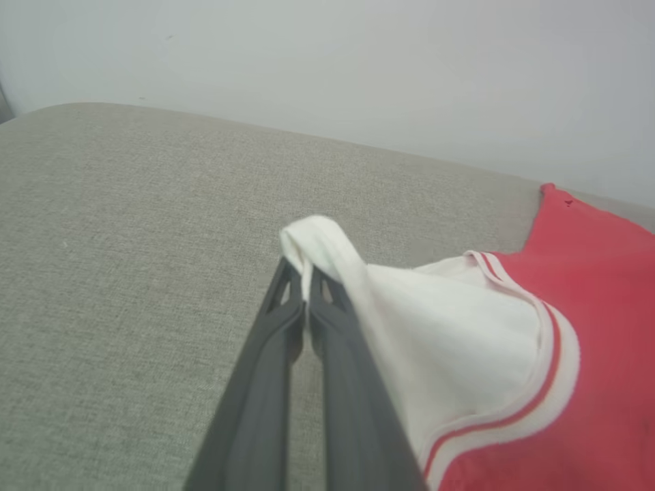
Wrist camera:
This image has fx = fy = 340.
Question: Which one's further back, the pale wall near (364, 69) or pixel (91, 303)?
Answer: the pale wall near (364, 69)

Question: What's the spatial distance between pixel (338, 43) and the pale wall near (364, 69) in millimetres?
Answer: 56 mm

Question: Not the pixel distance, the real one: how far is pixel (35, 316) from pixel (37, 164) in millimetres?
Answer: 172 mm

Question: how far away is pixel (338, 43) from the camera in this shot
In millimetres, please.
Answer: 495 mm

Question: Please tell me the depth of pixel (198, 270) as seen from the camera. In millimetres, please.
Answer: 210 mm

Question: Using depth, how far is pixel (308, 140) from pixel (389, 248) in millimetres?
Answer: 209 mm

